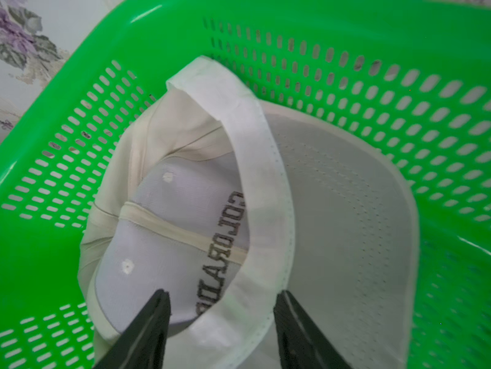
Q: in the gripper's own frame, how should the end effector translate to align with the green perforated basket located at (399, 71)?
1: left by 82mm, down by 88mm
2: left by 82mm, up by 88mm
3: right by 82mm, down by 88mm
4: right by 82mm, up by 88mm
4

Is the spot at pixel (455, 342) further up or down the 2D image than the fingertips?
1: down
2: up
1

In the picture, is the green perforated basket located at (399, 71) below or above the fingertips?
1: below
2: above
2

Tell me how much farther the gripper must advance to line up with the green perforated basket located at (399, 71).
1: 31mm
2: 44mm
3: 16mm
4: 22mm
2

